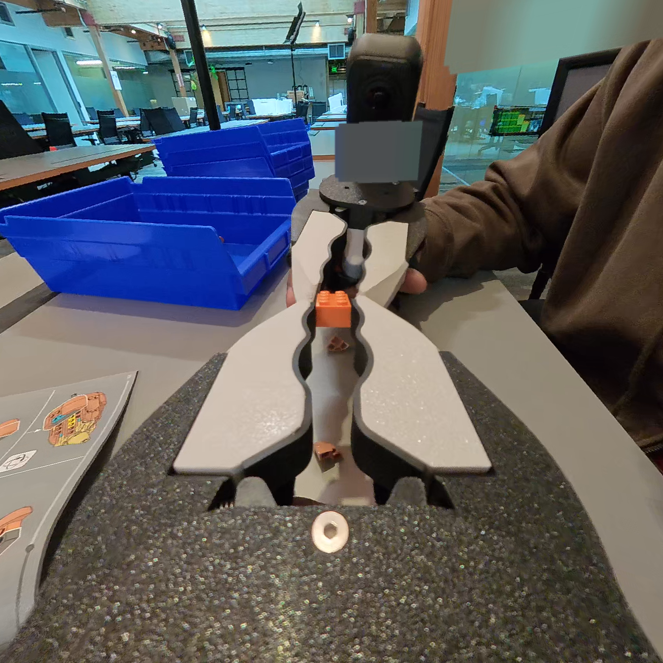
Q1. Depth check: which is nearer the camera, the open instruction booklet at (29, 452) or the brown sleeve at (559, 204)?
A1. The open instruction booklet.

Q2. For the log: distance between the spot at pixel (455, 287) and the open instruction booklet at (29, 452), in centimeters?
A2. Approx. 41.6 centimeters.

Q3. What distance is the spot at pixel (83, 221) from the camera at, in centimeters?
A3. Approx. 30.3 centimeters.

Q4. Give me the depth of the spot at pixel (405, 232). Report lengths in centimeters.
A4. Approx. 20.0 centimeters.

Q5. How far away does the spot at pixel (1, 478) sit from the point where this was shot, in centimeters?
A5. Approx. 18.6 centimeters.

